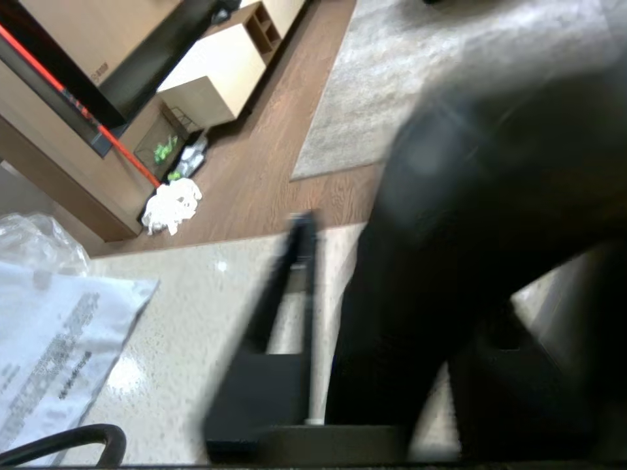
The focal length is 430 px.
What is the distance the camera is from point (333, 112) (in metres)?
2.350

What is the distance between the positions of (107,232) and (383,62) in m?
1.873

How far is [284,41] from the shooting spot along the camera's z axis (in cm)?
345.9

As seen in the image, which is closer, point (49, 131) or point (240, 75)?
point (49, 131)

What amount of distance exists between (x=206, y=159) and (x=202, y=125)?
22.1cm

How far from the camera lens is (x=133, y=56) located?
8.532 feet

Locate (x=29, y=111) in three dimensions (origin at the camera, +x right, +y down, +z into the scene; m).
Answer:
(-1.319, -0.574, 2.021)

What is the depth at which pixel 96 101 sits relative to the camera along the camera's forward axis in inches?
89.67

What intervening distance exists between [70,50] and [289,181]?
1.345 metres

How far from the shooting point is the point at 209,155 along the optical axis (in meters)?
2.737

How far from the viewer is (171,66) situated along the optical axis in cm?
285.4

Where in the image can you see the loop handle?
[397,313]

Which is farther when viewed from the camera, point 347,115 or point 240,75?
point 240,75

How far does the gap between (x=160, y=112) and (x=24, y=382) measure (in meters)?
2.405

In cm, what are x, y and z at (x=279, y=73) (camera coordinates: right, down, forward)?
(-23.9, -117.5, 308.6)

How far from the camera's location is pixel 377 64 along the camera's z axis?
2.477 meters

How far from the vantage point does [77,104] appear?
2208mm

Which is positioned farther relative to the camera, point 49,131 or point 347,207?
point 49,131
